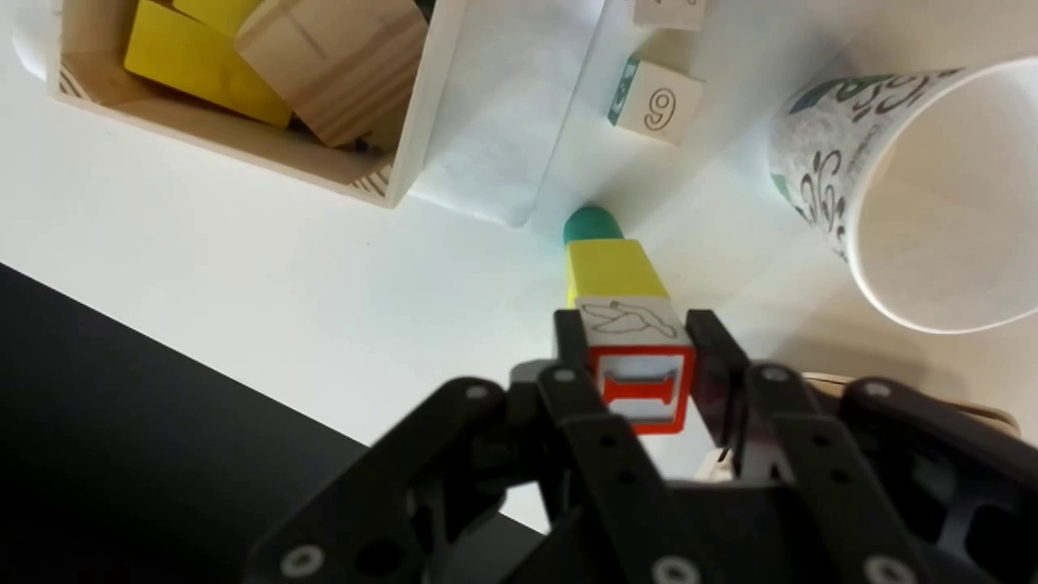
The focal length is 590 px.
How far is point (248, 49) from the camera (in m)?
0.236
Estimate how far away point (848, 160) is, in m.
0.198
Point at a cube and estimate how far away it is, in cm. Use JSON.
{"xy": [658, 98], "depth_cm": 25.2}
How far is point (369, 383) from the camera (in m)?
0.343
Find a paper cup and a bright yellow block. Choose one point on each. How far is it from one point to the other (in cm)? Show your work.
Paper cup: at (928, 256), depth ≈ 23.8 cm
Bright yellow block: at (611, 266), depth ≈ 21.1 cm
Offset in the image plane ≈ 13.1 cm
Depth offset = 23.8 − 21.1 = 2.7 cm
Distance = √(offset in the image plane² + depth offset²) = √(13.1² + 2.7²) = 13.4 cm
